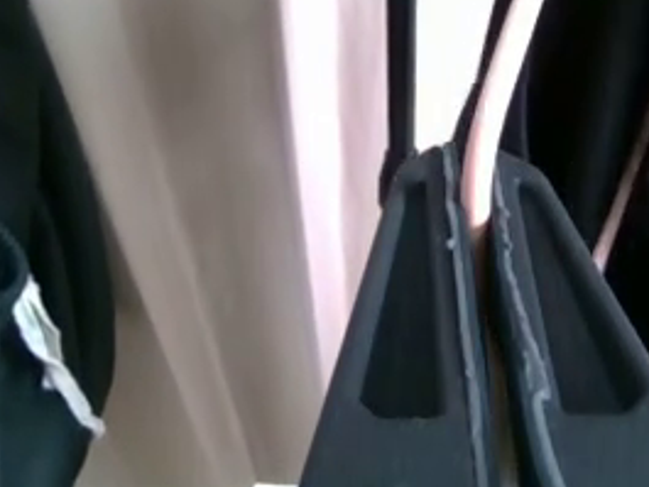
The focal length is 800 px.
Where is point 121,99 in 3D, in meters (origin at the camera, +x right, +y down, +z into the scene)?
(-0.167, -0.121, 0.669)

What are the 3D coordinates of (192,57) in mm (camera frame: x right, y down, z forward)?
(-110, -157, 671)

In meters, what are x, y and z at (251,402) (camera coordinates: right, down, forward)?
(-0.099, 0.216, 1.105)

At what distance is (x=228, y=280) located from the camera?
0.908 metres

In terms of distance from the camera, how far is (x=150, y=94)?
0.684 metres

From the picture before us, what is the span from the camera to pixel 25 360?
1.396 ft

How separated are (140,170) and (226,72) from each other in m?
0.122

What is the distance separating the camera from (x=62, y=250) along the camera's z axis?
20.47 inches

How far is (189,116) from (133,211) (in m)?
0.108

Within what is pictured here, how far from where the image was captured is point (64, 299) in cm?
49.3

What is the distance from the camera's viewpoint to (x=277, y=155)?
0.788 metres

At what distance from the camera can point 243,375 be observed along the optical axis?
1.057m

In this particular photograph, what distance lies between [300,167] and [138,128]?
17.4 centimetres

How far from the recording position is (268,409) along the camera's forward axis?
3.725 feet

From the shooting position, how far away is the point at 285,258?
89.7 centimetres

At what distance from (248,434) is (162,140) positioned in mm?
569

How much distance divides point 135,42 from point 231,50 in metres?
0.081
